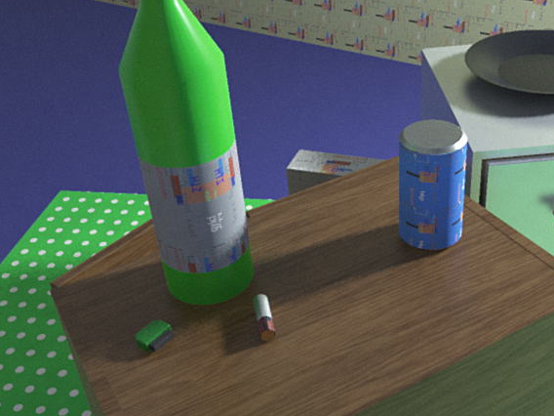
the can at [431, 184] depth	28.0 in.
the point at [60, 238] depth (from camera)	55.2 in.
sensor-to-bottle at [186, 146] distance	24.8 in.
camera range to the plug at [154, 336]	26.8 in.
